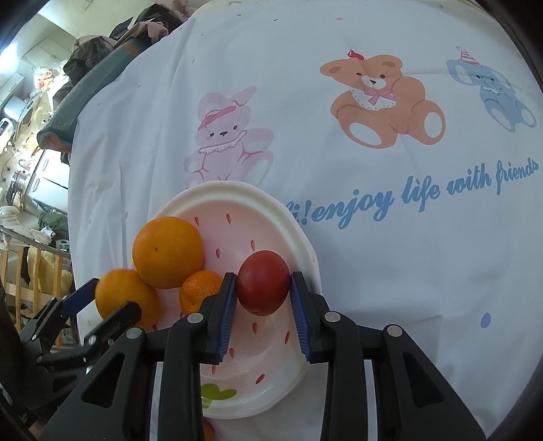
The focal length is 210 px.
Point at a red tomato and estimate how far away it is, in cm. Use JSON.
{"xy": [263, 282], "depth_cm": 10.5}
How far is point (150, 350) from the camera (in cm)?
6.0
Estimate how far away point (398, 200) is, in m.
0.117
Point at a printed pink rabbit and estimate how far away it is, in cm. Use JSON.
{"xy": [232, 152], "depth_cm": 19.7}
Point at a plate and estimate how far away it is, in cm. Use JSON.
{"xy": [238, 221], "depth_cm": 16.9}
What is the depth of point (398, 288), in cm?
10.4
